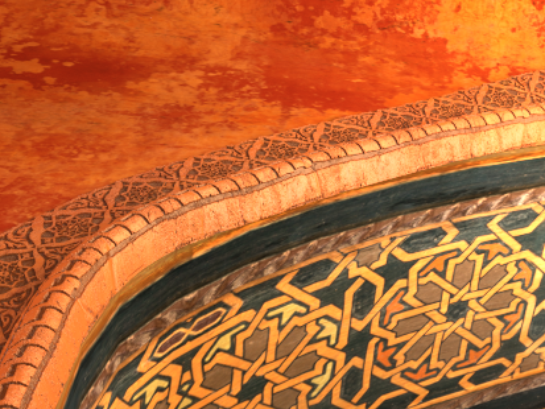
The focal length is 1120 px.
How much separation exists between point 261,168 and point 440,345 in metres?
1.02

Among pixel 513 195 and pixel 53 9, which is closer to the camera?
pixel 513 195

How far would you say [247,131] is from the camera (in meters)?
3.11

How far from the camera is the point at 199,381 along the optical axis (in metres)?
2.92

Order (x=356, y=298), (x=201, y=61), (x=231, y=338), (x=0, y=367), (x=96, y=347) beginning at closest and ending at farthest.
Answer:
(x=0, y=367)
(x=96, y=347)
(x=231, y=338)
(x=356, y=298)
(x=201, y=61)

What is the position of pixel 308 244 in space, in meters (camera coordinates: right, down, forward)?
(0.10, 0.10, 2.97)

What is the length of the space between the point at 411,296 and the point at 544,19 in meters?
1.05

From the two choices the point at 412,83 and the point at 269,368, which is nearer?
the point at 269,368

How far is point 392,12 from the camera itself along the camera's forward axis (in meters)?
3.62

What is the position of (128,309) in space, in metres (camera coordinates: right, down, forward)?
(-0.28, 0.22, 2.56)

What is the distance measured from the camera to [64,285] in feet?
7.61

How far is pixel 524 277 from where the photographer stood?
348 centimetres

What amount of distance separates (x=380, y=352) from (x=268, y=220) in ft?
2.40

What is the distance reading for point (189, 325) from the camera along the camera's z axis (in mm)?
2792

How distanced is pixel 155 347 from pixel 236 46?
3.71ft

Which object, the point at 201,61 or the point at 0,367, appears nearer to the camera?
the point at 0,367

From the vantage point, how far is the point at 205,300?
9.17 ft

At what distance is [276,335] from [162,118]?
2.11 ft

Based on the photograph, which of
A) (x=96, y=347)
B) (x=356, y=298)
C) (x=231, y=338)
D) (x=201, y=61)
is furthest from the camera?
(x=201, y=61)

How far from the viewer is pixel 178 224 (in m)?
2.61

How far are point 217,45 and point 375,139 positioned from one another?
77 centimetres

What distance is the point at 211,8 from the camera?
3.62 meters

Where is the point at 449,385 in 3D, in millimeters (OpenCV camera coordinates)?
(562, 582, 3594)
